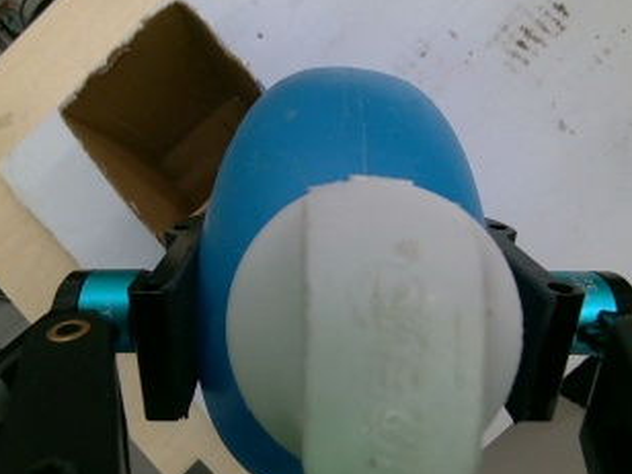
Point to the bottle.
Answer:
(343, 146)

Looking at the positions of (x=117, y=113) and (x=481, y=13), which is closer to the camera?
(x=117, y=113)

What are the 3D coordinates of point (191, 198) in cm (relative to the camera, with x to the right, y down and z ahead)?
(-11.1, -3.5, 39.1)

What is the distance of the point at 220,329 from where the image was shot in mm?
83

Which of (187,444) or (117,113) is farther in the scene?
(187,444)

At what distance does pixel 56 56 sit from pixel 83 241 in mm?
175

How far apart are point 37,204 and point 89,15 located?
182mm

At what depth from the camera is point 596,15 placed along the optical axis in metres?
0.396

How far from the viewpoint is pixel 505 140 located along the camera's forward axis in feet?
1.297

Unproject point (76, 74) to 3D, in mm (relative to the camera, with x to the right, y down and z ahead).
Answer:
(-222, -151, 401)

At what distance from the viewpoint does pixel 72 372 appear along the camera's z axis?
6.0cm

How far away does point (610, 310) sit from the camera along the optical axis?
0.085 metres

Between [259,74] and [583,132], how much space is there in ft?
0.944

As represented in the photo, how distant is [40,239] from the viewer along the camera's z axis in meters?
0.402

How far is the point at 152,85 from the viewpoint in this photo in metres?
0.300

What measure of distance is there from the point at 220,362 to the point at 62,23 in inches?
17.53

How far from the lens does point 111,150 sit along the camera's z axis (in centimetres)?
29.1

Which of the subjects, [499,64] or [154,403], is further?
[499,64]

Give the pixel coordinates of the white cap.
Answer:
(374,331)
